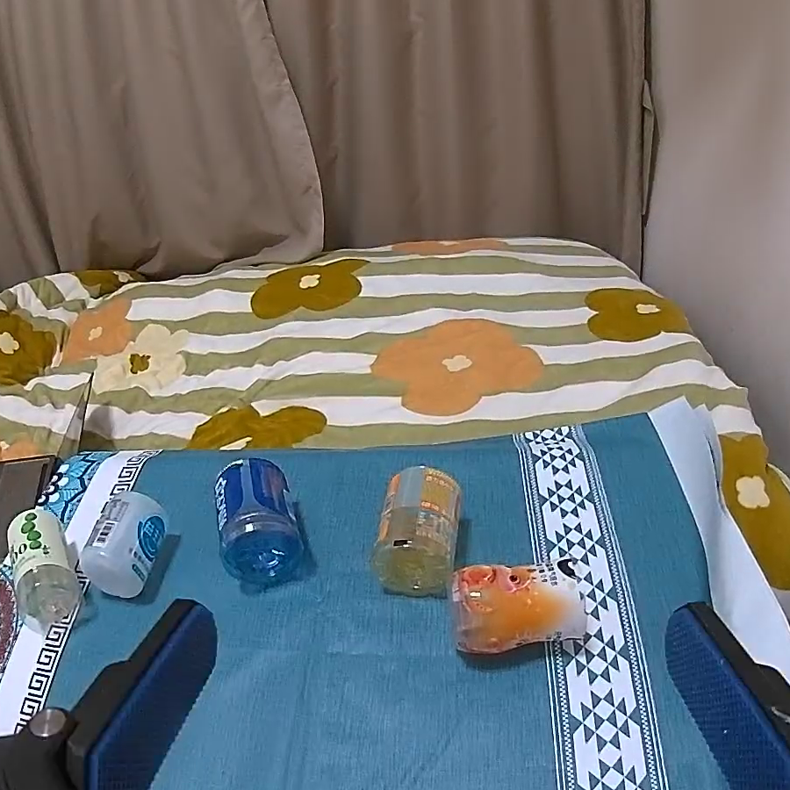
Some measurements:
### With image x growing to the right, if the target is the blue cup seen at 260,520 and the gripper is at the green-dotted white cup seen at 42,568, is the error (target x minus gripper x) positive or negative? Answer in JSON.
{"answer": "positive"}

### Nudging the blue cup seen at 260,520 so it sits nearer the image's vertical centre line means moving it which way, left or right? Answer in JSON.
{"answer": "right"}

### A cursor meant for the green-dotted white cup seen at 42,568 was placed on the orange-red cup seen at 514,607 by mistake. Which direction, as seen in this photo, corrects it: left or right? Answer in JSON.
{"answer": "left"}

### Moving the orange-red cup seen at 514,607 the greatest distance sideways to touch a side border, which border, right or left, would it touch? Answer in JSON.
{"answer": "left"}

